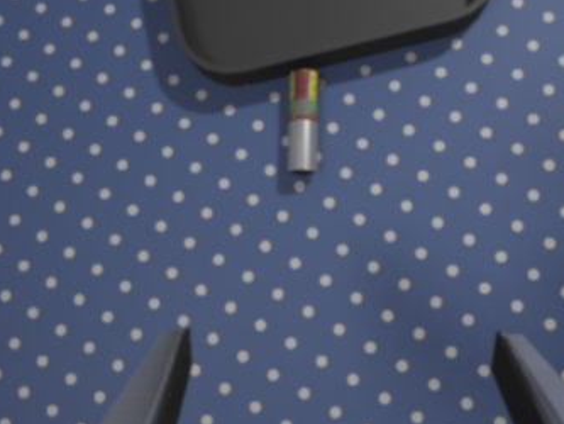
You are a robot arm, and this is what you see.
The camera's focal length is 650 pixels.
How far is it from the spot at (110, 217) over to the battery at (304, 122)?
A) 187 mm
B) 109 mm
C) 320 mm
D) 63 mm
B
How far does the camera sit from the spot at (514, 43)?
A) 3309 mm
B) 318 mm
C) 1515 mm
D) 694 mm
B
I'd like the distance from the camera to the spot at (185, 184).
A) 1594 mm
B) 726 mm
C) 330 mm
C
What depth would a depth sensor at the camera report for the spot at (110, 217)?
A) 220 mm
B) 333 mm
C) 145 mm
B
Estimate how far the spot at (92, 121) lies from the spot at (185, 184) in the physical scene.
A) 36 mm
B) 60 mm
B
